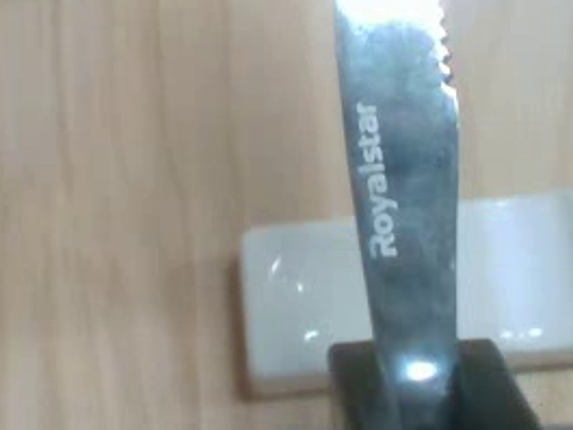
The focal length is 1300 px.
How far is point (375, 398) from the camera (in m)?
0.159
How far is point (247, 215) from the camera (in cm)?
27.8
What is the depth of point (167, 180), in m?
0.283
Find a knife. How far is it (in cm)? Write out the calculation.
Location: (390, 14)
Opposite edges: (343, 93), (450, 82)
Size in pixels = √((450 - 343)² + (93 - 82)²) = 108 px
Real size ≈ 1.4 cm
Distance from the camera = focal length × real size / size in pixels = 1300 × 1.4 / 108 = 16.9 cm
